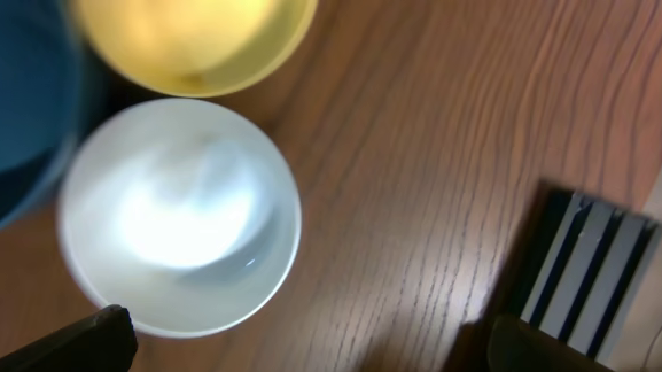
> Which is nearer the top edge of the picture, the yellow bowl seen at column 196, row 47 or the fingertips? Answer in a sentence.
The yellow bowl seen at column 196, row 47 is nearer the top of the picture than the fingertips.
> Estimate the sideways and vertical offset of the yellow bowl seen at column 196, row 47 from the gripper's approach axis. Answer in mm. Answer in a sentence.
To center the yellow bowl seen at column 196, row 47 on the tool axis, the gripper moves 67 millimetres left and 65 millimetres up.
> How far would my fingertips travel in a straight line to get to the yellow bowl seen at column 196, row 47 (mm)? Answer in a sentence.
The yellow bowl seen at column 196, row 47 lies roughly 194 millimetres from the fingertips.
